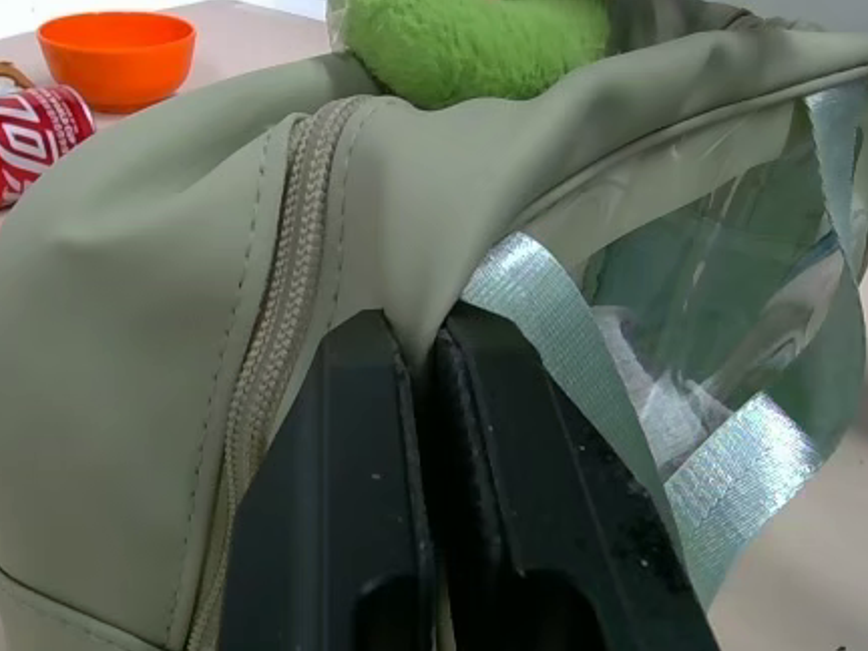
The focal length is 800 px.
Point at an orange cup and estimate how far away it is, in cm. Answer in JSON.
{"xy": [149, 67], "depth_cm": 52.9}
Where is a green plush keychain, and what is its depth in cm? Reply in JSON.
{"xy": [441, 43], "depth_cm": 14.3}
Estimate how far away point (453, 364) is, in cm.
8.1
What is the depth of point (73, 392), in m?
0.125
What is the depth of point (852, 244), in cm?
21.6
